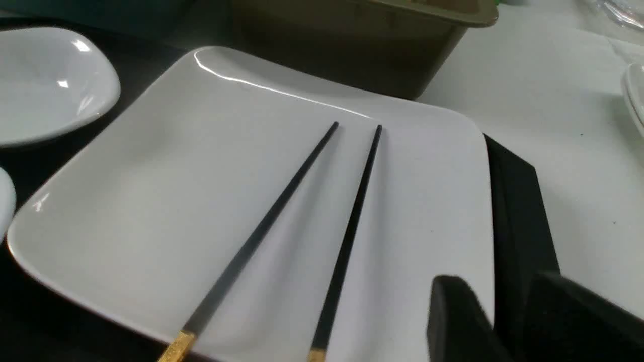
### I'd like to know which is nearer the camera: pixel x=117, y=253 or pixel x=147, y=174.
pixel x=117, y=253

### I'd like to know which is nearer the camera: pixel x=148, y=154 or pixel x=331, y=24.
pixel x=148, y=154

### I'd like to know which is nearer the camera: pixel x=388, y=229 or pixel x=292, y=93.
pixel x=388, y=229

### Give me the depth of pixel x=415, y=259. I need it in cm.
approx. 25.8 cm

